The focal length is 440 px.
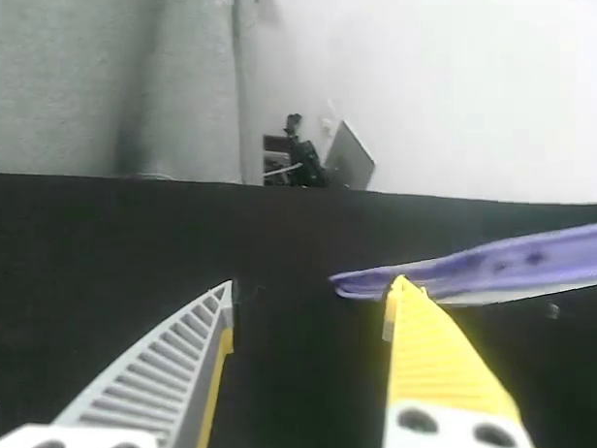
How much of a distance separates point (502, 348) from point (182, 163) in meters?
0.41

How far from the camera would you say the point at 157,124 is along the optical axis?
0.52 m

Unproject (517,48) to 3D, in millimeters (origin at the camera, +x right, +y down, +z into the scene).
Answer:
(440, -353, 899)

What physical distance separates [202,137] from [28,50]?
20.1 cm

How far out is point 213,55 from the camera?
0.50 m

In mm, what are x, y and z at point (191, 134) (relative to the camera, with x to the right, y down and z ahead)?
(-133, -112, 543)

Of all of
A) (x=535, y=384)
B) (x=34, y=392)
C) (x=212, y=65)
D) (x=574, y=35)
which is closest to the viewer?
(x=34, y=392)

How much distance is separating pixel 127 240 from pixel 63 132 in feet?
0.64

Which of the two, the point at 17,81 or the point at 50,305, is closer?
the point at 50,305

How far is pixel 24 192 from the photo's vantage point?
372 millimetres

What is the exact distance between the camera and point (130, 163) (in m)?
0.54

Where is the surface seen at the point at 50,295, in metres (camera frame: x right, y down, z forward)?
(-0.172, 0.050, 0.304)

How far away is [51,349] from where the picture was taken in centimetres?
27.7

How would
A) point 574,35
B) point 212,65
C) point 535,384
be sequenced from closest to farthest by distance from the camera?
point 535,384 < point 212,65 < point 574,35

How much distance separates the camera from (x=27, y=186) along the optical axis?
0.38 metres

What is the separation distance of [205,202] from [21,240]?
15.3 cm

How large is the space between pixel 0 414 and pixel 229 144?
39.4 cm

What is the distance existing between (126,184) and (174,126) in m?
0.15

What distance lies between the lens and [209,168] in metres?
0.57

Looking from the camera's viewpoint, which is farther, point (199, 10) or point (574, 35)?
point (574, 35)

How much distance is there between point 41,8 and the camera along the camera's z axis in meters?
0.40

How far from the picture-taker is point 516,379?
358 mm

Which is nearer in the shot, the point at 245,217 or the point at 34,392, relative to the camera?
the point at 34,392
